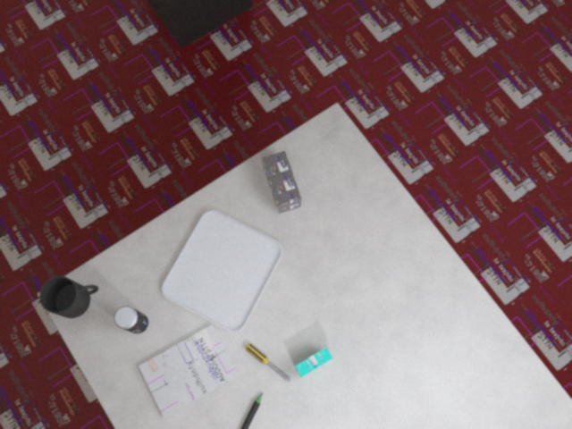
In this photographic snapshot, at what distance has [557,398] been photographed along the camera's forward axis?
144.2cm

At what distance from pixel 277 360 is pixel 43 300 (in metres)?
0.576

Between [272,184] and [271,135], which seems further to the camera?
[271,135]

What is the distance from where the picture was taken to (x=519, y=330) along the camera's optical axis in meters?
2.220

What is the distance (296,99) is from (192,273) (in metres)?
1.182

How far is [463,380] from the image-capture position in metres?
1.452

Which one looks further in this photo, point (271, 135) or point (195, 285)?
point (271, 135)

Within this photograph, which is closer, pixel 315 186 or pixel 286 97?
pixel 315 186

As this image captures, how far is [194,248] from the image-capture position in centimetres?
153.8

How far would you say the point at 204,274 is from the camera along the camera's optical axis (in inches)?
59.78

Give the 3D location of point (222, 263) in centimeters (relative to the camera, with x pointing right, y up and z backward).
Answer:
(-16.3, -12.4, -152.7)

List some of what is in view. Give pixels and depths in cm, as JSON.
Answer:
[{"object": "mug", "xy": [64, 295], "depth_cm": 150.1}, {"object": "screwdriver", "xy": [264, 360], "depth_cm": 144.4}]

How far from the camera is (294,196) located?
1.501m

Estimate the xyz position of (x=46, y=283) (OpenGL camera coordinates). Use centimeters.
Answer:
(-56.6, -16.4, -141.5)

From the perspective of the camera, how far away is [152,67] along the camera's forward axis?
2.518m

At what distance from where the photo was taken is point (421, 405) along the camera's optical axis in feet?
4.710

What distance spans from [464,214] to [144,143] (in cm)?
130.7

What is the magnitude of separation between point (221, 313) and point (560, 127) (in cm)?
171.7
